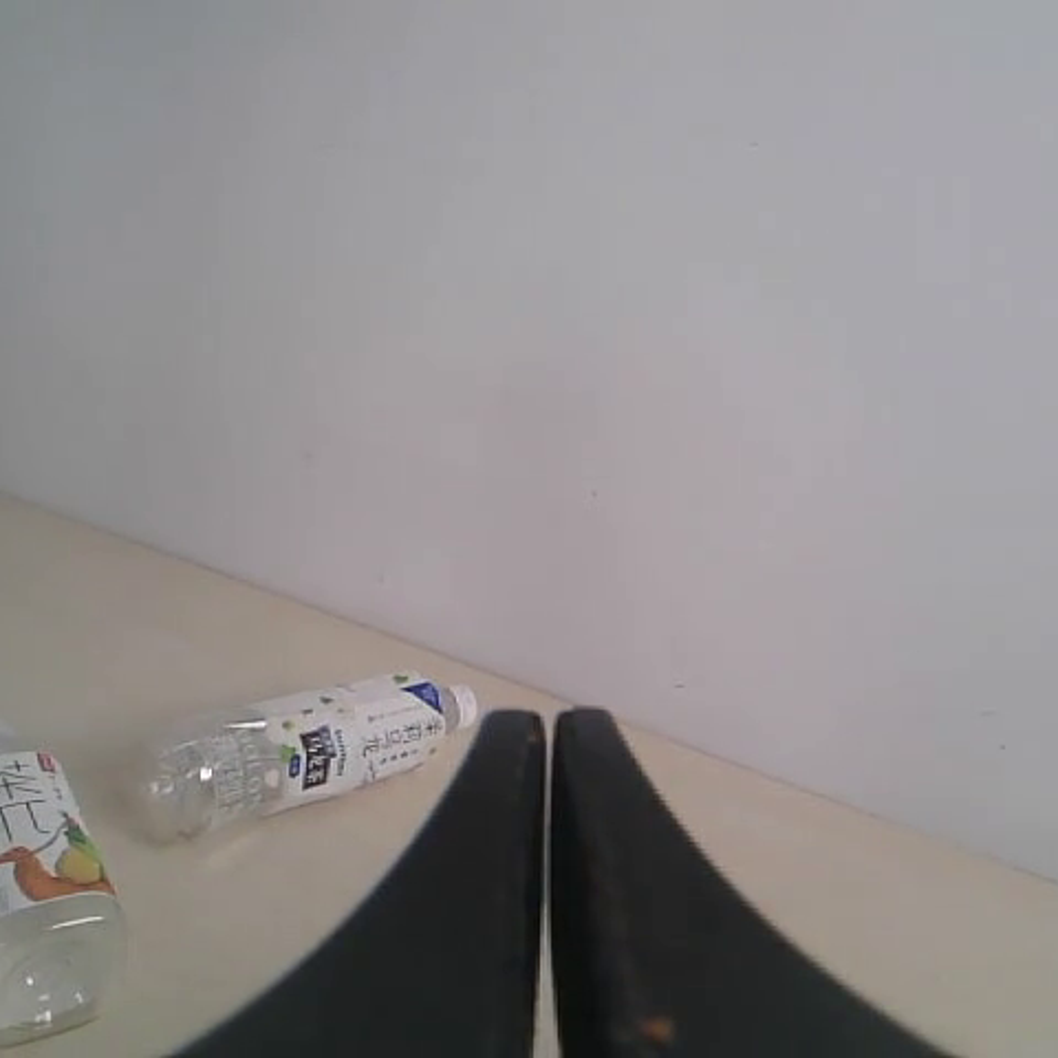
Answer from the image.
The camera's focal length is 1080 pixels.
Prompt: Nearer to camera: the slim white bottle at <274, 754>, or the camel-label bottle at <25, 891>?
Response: The camel-label bottle.

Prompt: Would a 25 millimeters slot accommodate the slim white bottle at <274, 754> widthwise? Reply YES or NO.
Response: NO.

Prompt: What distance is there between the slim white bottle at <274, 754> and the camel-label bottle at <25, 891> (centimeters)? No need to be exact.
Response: 16 centimeters.

